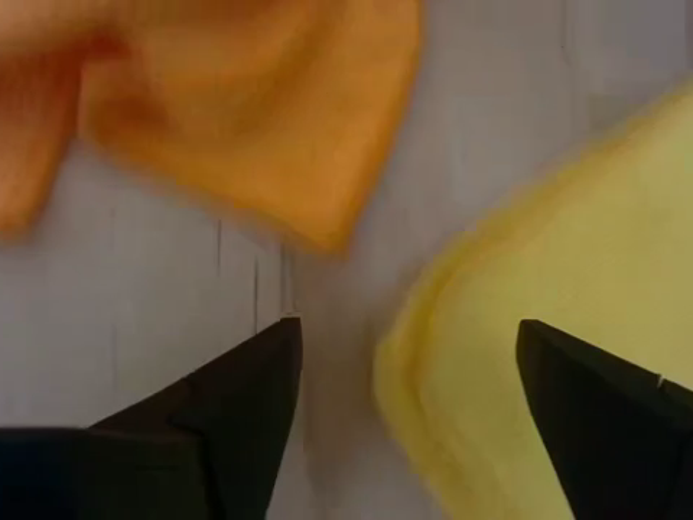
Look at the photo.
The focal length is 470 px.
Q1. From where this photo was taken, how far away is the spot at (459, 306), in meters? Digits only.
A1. 0.117

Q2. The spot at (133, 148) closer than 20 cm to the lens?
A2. Yes.

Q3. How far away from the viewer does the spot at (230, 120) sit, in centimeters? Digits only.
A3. 10.9

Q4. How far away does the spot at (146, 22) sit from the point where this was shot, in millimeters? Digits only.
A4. 97

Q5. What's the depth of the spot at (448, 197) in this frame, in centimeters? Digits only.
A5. 12.2

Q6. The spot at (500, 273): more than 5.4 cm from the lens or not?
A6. Yes.

